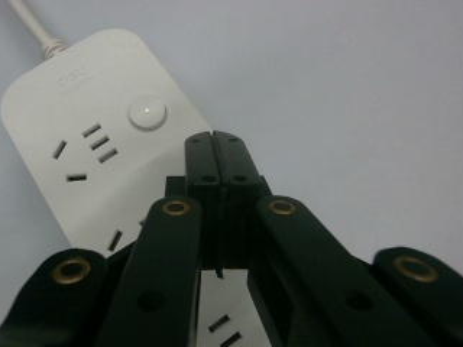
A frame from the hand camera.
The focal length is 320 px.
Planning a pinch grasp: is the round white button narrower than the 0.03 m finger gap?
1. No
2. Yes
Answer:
2. Yes
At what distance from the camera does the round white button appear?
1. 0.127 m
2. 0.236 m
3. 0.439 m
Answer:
1. 0.127 m
